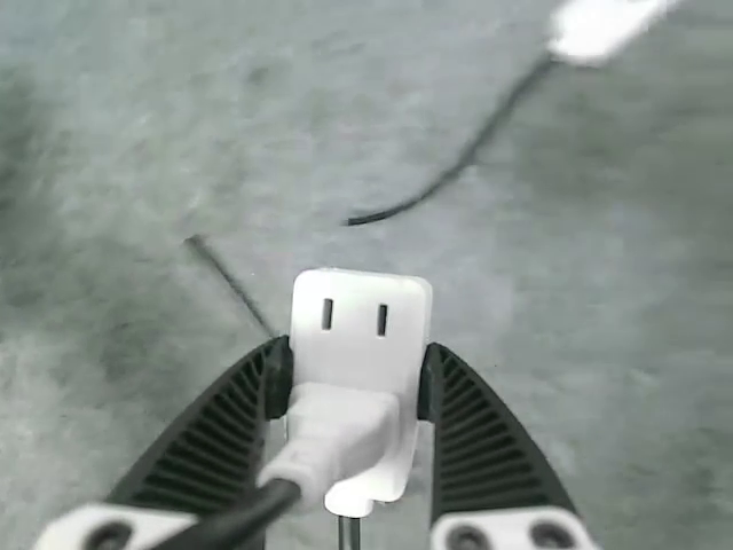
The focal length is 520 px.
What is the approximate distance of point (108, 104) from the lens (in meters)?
0.289

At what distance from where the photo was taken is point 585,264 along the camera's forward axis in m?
0.263

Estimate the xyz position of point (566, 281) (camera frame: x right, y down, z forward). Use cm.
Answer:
(10.4, 0.6, 26.4)

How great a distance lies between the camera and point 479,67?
0.859 feet

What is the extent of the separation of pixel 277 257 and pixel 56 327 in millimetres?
145

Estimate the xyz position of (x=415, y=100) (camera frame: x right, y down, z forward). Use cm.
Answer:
(2.8, -8.7, 26.8)

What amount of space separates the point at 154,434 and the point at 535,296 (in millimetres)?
229

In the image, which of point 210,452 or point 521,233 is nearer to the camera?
point 210,452

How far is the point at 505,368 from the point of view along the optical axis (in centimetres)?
27.3

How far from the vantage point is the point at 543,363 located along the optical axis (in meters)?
0.270

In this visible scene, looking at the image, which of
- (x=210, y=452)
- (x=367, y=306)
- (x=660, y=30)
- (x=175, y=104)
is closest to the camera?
(x=210, y=452)

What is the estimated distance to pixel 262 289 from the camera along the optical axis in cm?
28.8

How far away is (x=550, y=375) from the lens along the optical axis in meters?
0.270

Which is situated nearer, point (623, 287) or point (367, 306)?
point (367, 306)

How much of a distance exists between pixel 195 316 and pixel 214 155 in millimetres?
92

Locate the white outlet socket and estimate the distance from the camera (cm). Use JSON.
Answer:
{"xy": [360, 314], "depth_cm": 12.4}

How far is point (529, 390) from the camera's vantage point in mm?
272

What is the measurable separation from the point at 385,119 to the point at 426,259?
7.6 centimetres
